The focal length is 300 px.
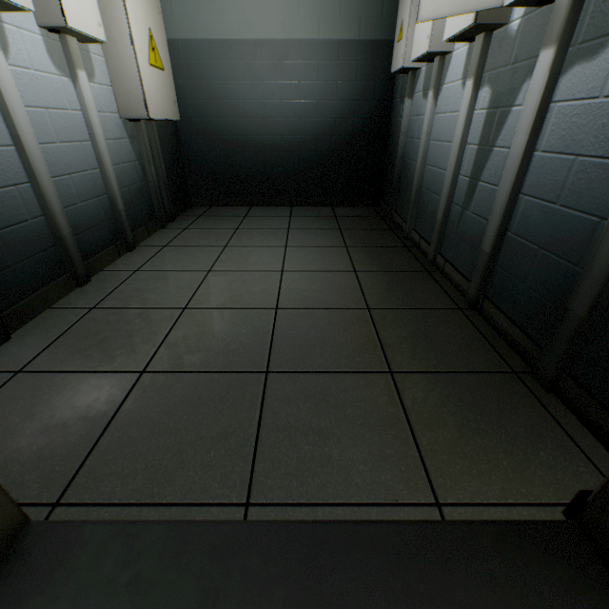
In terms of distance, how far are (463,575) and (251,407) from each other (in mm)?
709

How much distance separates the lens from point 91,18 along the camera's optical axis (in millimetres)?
1780

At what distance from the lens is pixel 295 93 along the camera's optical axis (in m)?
3.24

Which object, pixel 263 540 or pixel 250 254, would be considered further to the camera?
pixel 250 254

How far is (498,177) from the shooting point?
4.90 feet

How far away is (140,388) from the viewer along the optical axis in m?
1.15

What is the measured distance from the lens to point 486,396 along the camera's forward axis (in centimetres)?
112

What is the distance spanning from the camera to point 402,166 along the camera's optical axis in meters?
2.93

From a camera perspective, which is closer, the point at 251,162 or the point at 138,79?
the point at 138,79

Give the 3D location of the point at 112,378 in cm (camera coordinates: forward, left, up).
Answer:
(120, 75, -29)

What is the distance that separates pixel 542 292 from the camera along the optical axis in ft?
3.98

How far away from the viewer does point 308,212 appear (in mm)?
3537

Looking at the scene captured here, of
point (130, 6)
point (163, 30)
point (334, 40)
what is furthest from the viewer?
point (334, 40)

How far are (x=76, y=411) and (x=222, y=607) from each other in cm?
81

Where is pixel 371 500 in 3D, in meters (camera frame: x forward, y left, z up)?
(0.81, -0.18, -0.52)

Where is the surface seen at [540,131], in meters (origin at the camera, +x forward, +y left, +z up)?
(1.23, -0.95, 0.70)

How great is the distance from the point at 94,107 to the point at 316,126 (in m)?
2.17

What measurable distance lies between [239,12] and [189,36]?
1.76ft

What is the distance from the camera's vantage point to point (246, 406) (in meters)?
1.08

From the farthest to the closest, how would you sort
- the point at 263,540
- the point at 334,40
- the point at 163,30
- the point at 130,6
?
the point at 334,40 > the point at 163,30 > the point at 130,6 > the point at 263,540

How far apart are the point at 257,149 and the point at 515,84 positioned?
2.72 metres

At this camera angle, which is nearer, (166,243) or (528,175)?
(528,175)

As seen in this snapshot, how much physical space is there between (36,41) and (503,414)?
280cm
